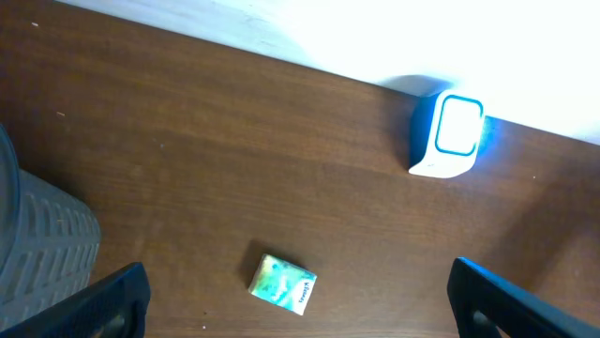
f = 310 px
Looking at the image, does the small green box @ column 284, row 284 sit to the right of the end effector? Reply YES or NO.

NO.

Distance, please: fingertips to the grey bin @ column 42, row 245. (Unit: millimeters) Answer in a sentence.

From the fingertips, the distance to the grey bin @ column 42, row 245 comes to 213 mm.

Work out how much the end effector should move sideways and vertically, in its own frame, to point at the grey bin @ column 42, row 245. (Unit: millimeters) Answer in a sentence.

To center the grey bin @ column 42, row 245 on the tool axis, the gripper moves 179 mm left and 67 mm down.

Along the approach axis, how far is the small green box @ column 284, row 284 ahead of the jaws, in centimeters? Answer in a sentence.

Looking down the gripper's axis, the fingertips are behind the small green box @ column 284, row 284 by 21.4 cm.

